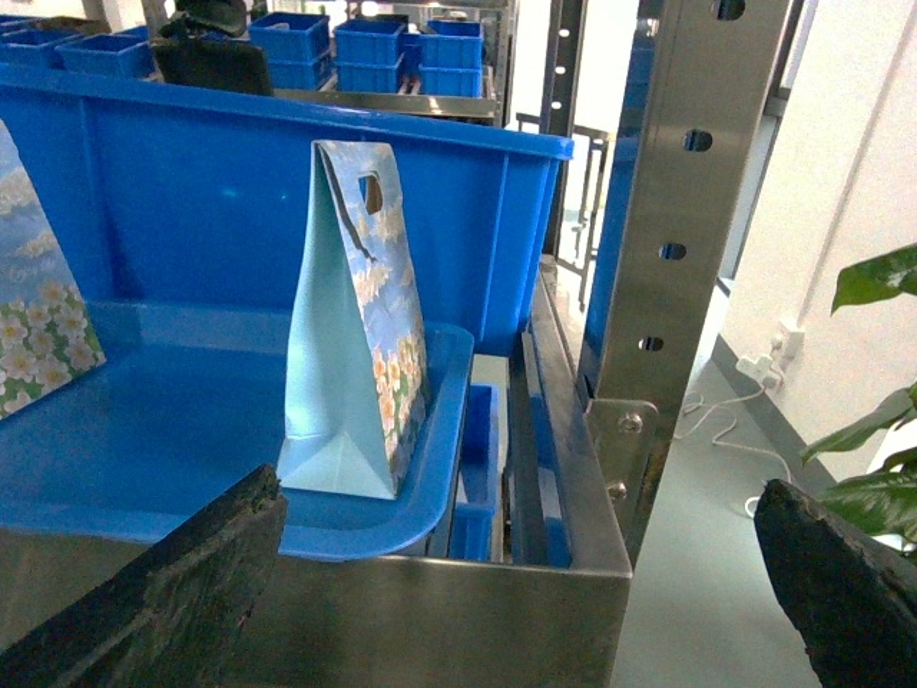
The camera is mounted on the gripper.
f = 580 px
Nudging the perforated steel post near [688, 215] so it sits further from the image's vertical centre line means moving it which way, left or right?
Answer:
right
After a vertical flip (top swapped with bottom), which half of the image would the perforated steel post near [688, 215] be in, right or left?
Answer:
right
